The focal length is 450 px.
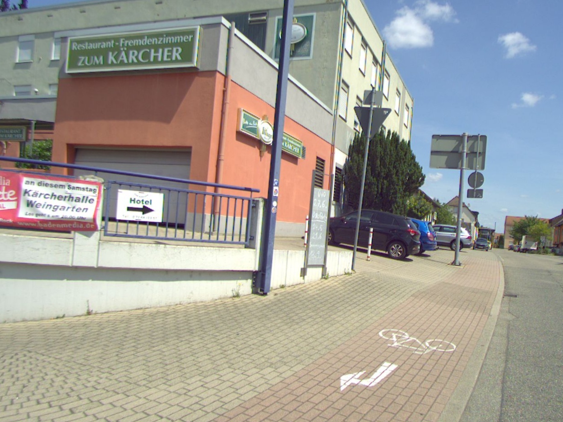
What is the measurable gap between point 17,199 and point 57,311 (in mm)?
1493

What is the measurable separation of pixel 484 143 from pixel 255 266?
12237 mm

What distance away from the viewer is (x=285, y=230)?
15631 millimetres

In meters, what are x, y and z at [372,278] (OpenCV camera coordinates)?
(1.88, 1.33, 9.04)

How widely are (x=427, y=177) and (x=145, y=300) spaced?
16408 millimetres

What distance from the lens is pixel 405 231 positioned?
576 inches

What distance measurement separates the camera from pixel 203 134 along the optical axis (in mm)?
11644

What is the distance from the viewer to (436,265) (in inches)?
560

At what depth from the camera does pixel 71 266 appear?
6249mm

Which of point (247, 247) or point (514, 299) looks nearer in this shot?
point (247, 247)

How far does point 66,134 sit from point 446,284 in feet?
37.2

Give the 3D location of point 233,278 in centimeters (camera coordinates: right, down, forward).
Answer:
(-76, 105, 725)

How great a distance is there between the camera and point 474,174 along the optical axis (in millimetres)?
16235

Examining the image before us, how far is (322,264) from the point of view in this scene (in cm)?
862

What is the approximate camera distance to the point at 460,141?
16.5 metres

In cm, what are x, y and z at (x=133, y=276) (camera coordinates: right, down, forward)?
(-209, 90, 652)

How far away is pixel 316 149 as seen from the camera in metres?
17.9

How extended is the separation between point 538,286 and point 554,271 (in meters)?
5.88

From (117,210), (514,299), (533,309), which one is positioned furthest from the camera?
(514,299)

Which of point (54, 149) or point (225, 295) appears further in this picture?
point (54, 149)

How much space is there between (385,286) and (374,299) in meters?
1.12

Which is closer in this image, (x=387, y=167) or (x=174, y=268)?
(x=174, y=268)

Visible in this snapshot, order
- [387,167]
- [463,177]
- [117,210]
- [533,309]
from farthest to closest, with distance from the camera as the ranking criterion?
[387,167] → [463,177] → [533,309] → [117,210]
